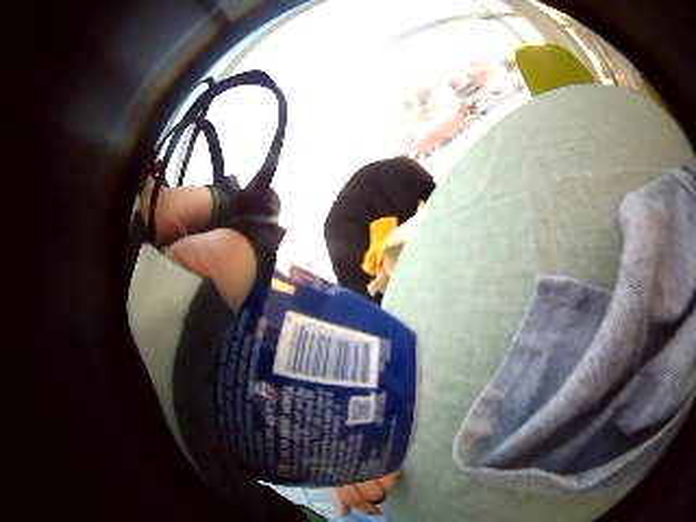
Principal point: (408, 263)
Along the camera's viewing axis, the surface at (316, 240) is 93.3 cm out.
The straight-line distance between the surface at (342, 146) and the surface at (333, 166) is 15.3 cm.
The surface at (322, 172) is at a depth of 89.4 cm.
The camera's distance to the surface at (316, 222) comes out to 92.2 cm.
The segment joining the surface at (316, 222) and the surface at (316, 240) has a length of 10.1 cm.
